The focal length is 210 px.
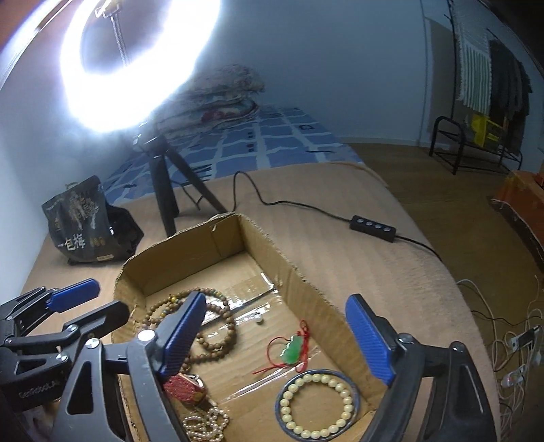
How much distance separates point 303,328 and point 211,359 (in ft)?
0.31

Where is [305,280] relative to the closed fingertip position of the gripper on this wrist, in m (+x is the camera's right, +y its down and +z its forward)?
(0.025, -0.001, 0.035)

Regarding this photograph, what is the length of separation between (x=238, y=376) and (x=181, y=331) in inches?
4.54

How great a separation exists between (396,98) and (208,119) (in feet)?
4.76

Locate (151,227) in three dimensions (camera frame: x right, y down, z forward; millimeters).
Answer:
(-233, -16, 349)

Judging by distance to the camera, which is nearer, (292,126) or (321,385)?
(321,385)

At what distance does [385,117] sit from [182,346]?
6.125 feet

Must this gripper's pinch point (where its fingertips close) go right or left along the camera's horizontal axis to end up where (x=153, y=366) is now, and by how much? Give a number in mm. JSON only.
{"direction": "left", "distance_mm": 45}

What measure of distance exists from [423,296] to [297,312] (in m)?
0.15

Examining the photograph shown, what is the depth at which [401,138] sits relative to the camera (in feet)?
4.73

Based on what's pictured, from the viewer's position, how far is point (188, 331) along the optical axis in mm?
87

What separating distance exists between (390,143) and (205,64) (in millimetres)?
1571

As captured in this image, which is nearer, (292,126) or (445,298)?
(445,298)

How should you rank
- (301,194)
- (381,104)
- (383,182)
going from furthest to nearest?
1. (381,104)
2. (383,182)
3. (301,194)

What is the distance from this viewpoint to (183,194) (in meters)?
0.42

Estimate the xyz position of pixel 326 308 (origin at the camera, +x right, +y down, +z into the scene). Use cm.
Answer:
(4.0, 5.5, 14.9)

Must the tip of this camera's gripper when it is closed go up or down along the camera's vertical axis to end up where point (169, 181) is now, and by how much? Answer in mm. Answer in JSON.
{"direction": "up", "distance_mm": 112}

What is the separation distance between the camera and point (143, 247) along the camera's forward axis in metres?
0.31

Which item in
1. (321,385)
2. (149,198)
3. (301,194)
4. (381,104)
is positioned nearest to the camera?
(321,385)

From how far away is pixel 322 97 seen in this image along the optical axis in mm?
1229

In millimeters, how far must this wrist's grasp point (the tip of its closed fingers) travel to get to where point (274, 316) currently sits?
86

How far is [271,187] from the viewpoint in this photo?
1.307ft

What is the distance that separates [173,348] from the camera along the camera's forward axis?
70 millimetres

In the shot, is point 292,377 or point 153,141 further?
point 153,141

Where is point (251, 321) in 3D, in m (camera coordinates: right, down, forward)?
(-0.022, 0.086, 0.201)

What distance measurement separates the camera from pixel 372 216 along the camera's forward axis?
1.021 ft

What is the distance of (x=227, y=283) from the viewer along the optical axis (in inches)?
9.35
